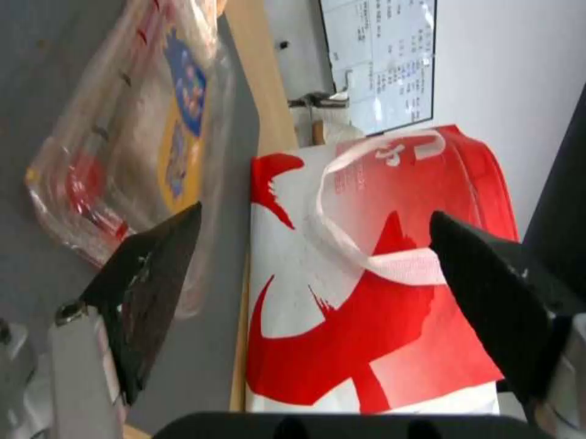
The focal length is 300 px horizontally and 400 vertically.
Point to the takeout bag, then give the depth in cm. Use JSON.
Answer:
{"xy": [379, 292], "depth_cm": 27.9}

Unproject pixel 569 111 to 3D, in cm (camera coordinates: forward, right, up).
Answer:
(282.5, 267.9, 78.4)

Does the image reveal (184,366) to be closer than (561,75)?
Yes

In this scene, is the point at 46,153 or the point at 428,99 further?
the point at 428,99

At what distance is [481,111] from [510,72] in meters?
0.324

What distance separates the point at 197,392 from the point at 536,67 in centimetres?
355.6

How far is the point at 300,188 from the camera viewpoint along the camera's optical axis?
0.379 meters

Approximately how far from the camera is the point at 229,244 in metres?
0.350

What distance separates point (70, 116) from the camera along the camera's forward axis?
16.8 cm

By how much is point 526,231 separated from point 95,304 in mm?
4537

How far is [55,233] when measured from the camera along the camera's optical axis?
0.146 meters

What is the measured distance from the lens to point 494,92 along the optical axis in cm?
282.8

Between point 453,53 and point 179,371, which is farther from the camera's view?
point 453,53

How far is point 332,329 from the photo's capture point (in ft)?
0.959

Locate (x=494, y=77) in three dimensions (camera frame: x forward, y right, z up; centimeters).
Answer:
(276.7, 191.1, 101.4)

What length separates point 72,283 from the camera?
0.156 metres

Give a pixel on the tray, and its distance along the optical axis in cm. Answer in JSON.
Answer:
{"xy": [134, 139], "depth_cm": 21.3}

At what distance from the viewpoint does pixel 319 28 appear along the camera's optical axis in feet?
9.531

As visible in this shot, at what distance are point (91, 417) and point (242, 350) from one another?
1.007ft
